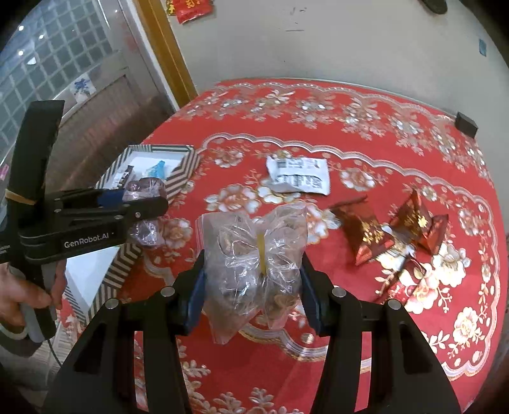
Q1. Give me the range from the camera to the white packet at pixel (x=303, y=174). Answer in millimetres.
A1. Around 239 mm.

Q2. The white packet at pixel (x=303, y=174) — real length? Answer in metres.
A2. Around 0.080 m.

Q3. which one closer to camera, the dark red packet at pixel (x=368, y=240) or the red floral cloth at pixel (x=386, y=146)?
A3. The dark red packet.

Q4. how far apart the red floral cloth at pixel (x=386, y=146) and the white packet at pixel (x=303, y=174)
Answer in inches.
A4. Around 6.8 in.

